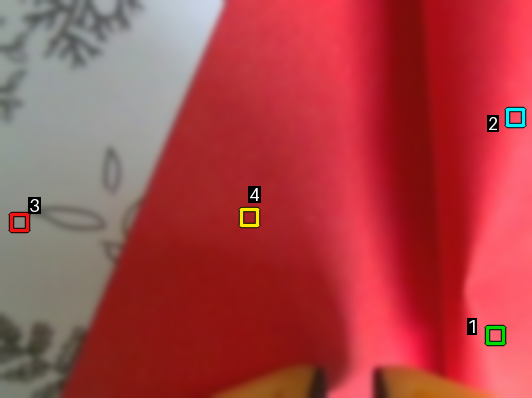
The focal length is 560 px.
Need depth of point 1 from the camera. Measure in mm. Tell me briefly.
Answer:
In camera coordinates, point 1 has a depth of 107 mm.
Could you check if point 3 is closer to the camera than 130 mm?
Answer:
yes
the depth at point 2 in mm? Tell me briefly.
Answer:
The camera sees point 2 at a depth of 82 mm.
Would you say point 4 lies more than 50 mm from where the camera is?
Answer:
yes
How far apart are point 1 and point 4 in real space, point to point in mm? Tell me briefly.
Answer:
From point 1 to point 4 it is 62 mm.
